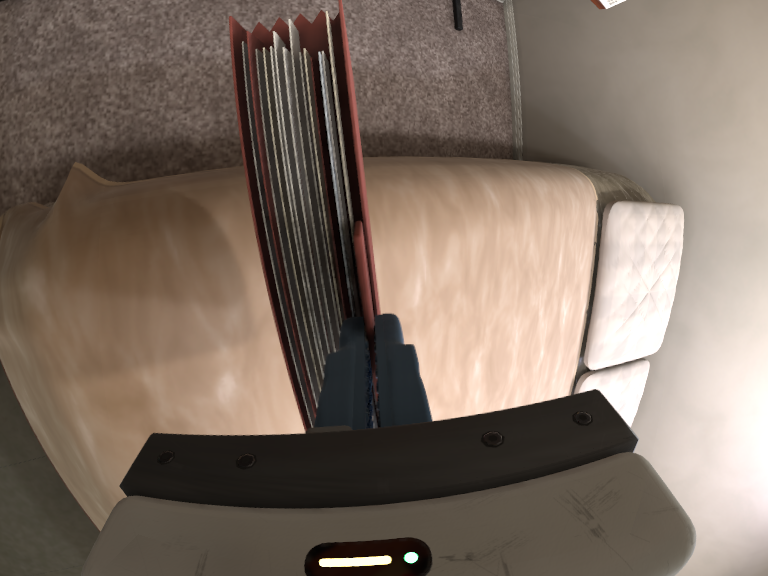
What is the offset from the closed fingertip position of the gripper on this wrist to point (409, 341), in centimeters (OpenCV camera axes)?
(5.0, 7.3, 47.4)

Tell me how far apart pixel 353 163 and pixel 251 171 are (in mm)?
47

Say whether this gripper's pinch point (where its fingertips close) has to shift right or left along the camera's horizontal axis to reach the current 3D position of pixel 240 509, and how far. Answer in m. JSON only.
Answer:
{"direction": "left", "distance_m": 0.021}

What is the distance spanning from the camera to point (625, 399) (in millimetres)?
1244

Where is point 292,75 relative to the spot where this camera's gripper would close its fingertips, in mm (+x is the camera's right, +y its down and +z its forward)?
(-34, -112, -28)

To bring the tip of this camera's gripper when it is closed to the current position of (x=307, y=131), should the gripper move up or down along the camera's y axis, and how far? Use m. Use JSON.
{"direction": "up", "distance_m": 0.091}

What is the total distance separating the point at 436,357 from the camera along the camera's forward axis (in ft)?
2.276

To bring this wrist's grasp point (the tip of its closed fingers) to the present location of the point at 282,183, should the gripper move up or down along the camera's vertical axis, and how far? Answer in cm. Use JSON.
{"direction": "up", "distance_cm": 6.5}

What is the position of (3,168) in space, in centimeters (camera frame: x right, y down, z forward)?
(-108.2, -34.0, 58.5)

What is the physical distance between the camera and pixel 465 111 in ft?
5.218

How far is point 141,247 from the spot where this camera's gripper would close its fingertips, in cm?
34.4

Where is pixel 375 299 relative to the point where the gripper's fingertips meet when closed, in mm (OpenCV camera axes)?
(1, -16, 6)

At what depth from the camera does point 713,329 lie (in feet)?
3.862

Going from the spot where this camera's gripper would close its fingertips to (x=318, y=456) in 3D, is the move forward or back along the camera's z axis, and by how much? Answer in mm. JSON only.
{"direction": "back", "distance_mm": 96}

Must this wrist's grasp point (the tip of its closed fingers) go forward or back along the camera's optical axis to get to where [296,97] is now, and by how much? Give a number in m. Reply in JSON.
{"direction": "back", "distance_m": 0.031}

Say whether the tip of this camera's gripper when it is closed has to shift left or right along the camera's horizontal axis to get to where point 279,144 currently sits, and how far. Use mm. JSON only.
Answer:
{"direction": "left", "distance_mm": 39}

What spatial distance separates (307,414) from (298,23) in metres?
0.208

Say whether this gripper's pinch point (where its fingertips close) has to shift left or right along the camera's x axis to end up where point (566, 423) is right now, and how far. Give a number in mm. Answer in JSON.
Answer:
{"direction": "right", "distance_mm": 43}

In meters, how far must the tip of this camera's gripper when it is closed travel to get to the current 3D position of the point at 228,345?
0.341
